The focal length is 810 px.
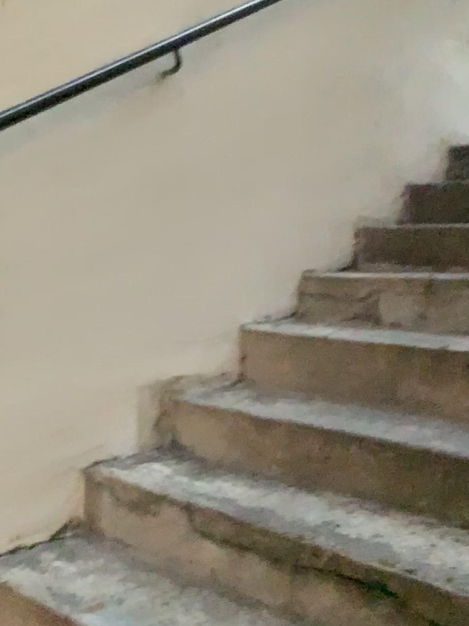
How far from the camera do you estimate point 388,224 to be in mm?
2992

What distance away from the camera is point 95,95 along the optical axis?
202 cm

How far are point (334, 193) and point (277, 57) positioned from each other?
0.51 metres

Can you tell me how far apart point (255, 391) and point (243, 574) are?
0.77 metres

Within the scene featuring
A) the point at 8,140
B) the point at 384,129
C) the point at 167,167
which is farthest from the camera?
the point at 384,129

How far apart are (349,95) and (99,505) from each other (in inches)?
66.9

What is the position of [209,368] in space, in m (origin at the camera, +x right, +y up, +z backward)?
(-0.07, -0.16, -2.37)

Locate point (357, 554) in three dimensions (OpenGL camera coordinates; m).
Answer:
(0.22, -0.44, -1.46)

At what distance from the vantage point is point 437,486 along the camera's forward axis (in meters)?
1.62

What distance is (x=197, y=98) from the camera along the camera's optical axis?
2.31 meters

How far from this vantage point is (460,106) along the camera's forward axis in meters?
3.48

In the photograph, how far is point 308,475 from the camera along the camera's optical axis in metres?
1.85

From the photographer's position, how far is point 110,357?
208 cm

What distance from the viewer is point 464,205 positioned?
9.50ft

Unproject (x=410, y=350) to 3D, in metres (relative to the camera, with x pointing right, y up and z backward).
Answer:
(0.46, -0.10, -2.10)

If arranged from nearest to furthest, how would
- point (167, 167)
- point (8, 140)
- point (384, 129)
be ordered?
point (8, 140), point (167, 167), point (384, 129)

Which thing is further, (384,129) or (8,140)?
(384,129)

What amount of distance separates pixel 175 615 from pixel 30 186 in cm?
100

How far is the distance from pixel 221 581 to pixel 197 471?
403 mm

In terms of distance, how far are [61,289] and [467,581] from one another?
113 centimetres

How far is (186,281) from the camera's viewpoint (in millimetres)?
2293
